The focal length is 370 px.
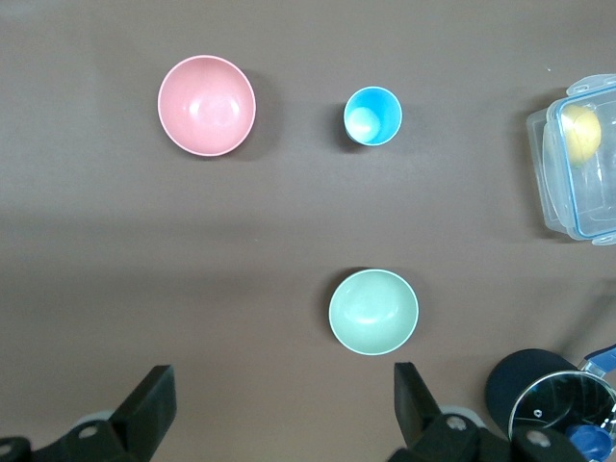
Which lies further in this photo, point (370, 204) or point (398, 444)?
point (398, 444)

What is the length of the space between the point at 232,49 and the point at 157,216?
0.279 meters

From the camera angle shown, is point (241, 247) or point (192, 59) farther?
point (241, 247)

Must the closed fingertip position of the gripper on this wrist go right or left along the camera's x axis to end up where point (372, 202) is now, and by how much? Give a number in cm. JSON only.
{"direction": "right", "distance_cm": 11.0}

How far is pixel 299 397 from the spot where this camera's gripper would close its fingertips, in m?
0.518

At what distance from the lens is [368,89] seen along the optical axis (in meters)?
0.502

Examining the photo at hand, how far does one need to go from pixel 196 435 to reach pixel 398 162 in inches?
22.49

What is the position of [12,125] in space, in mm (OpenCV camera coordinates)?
(-454, -163, 562)

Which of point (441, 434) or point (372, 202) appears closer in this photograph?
point (441, 434)

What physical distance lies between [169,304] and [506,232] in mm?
558

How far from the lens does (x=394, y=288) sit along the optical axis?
600mm

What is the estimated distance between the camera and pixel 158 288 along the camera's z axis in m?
0.601

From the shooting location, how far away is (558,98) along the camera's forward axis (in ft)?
1.871

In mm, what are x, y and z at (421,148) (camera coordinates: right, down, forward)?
(172, -130, 578)

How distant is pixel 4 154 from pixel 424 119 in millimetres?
649

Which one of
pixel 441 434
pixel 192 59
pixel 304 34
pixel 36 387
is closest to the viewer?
pixel 441 434

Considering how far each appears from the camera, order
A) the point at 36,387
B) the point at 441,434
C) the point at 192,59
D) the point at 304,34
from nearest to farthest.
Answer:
the point at 441,434
the point at 192,59
the point at 304,34
the point at 36,387

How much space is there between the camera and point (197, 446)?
640 millimetres

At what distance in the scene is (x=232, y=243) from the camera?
593 millimetres

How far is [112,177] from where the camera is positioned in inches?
22.64

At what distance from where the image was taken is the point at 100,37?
0.547 metres

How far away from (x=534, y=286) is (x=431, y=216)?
0.212 m

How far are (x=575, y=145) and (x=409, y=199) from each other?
241mm

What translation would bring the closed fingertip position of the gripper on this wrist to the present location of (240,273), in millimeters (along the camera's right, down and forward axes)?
(-102, 7, 436)

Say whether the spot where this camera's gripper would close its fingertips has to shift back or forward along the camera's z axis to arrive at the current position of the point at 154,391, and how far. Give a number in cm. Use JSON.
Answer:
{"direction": "back", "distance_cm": 3.4}

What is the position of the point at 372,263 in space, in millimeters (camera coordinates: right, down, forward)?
(100, 50, 603)

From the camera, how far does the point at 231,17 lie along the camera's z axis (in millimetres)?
546
